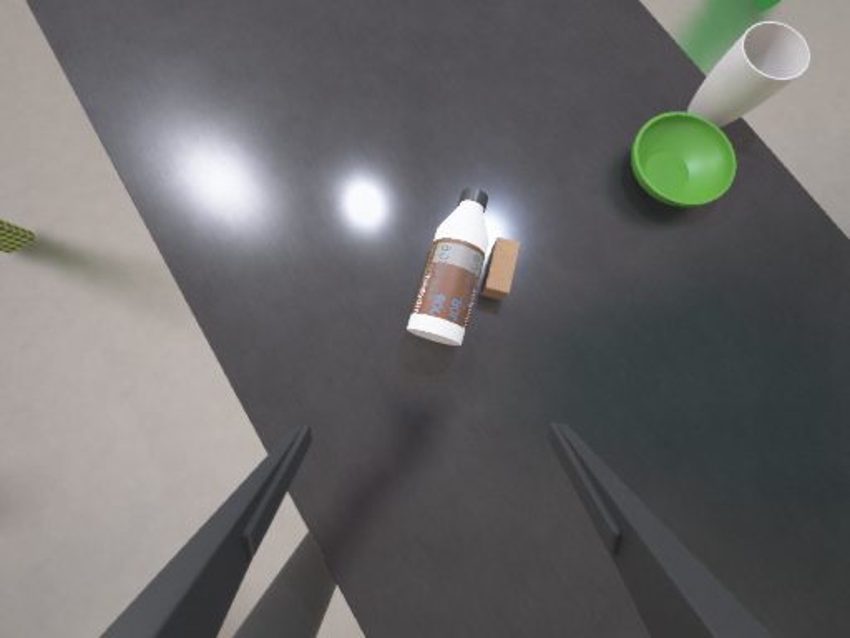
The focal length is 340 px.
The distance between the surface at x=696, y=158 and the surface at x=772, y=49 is 12 cm.
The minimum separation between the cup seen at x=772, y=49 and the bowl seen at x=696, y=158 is 1 cm.
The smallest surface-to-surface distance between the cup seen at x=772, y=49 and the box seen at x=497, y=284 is 28 cm.
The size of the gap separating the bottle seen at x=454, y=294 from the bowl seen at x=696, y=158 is 17 cm.
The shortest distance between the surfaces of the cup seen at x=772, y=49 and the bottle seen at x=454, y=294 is 28 cm.
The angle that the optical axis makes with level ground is 80°.
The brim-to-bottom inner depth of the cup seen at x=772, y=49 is 8 cm.
